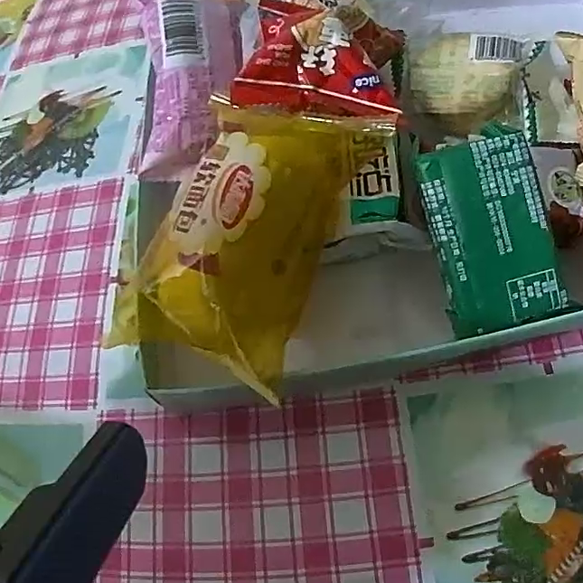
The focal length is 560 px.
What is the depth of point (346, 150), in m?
0.200
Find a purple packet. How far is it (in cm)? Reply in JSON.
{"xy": [182, 78], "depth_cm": 22.2}
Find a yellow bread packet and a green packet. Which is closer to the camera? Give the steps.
Yellow bread packet: pixel (227, 249), depth ≈ 16.6 cm
Green packet: pixel (493, 240), depth ≈ 19.6 cm
Comparison: 16.6 < 19.6
Answer: yellow bread packet
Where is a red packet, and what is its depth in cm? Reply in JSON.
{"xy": [317, 73], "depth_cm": 22.1}
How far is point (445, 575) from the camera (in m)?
0.170
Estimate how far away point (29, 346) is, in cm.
22.3
